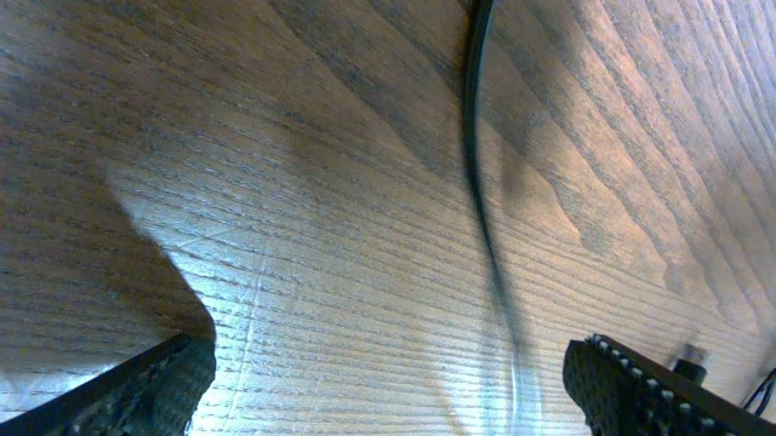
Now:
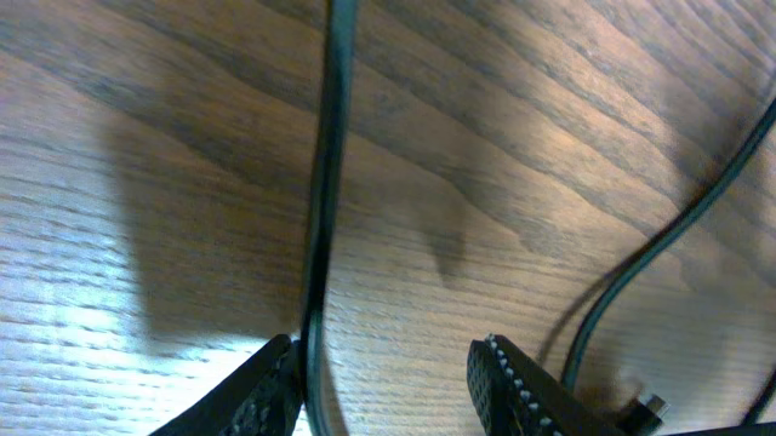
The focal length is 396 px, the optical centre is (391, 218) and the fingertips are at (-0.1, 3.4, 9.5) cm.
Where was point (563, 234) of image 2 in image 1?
[606, 236]
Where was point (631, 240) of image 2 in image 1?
[643, 245]
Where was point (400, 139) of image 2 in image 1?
[533, 149]
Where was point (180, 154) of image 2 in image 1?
[390, 141]
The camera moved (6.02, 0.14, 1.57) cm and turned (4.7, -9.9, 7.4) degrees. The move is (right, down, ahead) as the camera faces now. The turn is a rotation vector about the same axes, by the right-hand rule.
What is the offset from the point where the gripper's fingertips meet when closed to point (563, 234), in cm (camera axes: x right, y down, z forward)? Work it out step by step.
Match in image 1: (606, 236)
Lens distortion: small
With the camera's turn undone = (606, 236) rotated by (-4.7, 9.9, -7.4) degrees = (709, 237)
Parallax in x = 709 - 563 = 146 px
Pixels from centre = 709 - 391 = 318 px
Depth = (focal length × move right - pixels from centre × move ahead) / parallax = (396 × 6.02 - 318 × 1.57) / 146 = (2383.92 - 499.26) / 146 = 1884.66 / 146 = 12.9 cm
Right of the camera = (x - centre x) × depth / focal length = (563 - 391) × 12.9 / 396 = 5.6 cm
Down from the camera = (y - centre y) × depth / focal length = (234 - 218) × 12.9 / 396 = 0.5 cm
Offset = (right, down, depth) - fingertips = (5.6, 0.5, 12.9) - (-0.1, 3.4, 9.5) = (5.7, -2.9, 3.4) cm
Between the fingers? no
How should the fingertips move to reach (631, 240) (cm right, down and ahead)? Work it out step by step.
Match in image 1: (643, 245)
Lens distortion: small
With the camera's turn undone = (643, 245) rotated by (-4.7, 9.9, -7.4) degrees = (758, 242)
Parallax in x = 758 - 631 = 127 px
Pixels from centre = 758 - 391 = 367 px
Depth = (focal length × move right - pixels from centre × move ahead) / parallax = (396 × 6.02 - 367 × 1.57) / 127 = (2383.92 - 576.19) / 127 = 1807.73 / 127 = 14.2 cm
Right of the camera = (x - centre x) × depth / focal length = (631 - 391) × 14.2 / 396 = 8.6 cm
Down from the camera = (y - centre y) × depth / focal length = (240 - 218) × 14.2 / 396 = 0.8 cm
Offset = (right, down, depth) - fingertips = (8.6, 0.8, 14.2) - (-0.1, 3.4, 9.5) = (8.7, -2.6, 4.7) cm
Between the fingers? no
